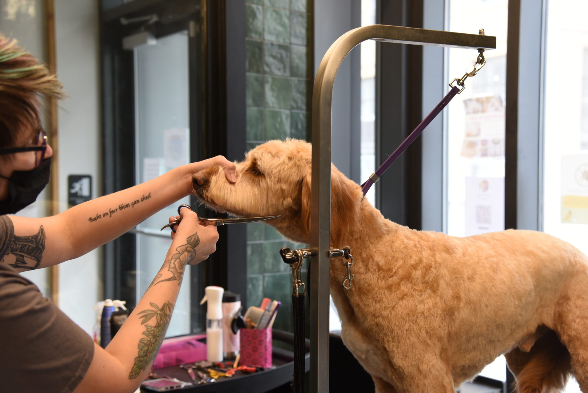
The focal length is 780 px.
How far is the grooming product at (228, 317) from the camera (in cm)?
254.5
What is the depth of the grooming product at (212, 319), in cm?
249.6
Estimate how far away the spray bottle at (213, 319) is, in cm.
249.6
